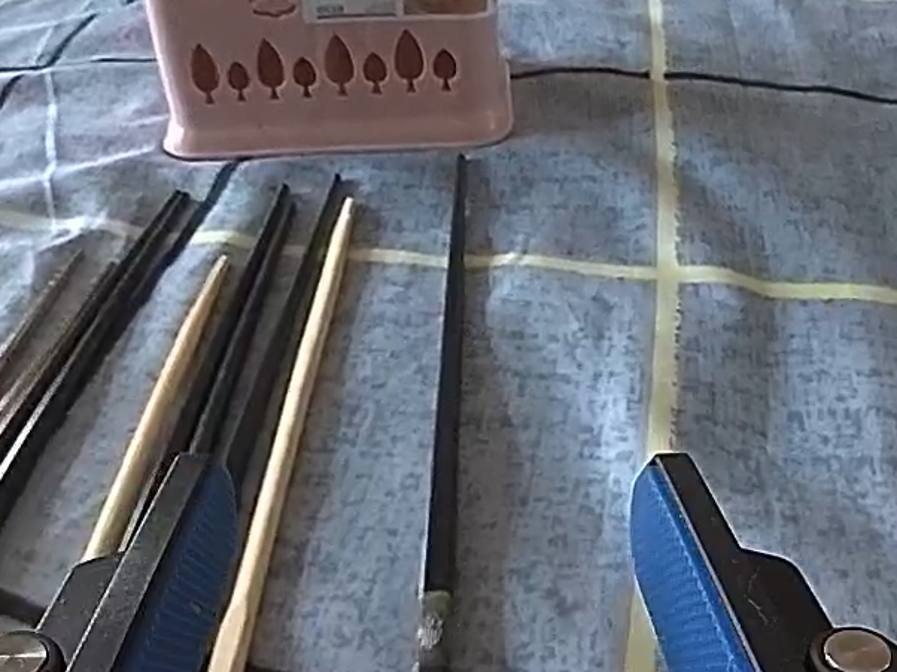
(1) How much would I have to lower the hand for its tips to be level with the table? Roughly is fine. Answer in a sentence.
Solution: The drop is 70 millimetres.
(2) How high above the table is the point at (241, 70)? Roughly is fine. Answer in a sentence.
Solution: Its height is 30 millimetres.
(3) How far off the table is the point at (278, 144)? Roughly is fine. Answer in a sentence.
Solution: Its height is 0 millimetres.
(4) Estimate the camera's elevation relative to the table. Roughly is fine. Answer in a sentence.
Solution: The camera is at 173 millimetres.
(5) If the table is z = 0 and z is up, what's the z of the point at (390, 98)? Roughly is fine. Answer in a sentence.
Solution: It's 17 millimetres up.
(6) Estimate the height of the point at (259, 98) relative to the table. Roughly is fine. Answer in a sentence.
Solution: Its height is 19 millimetres.
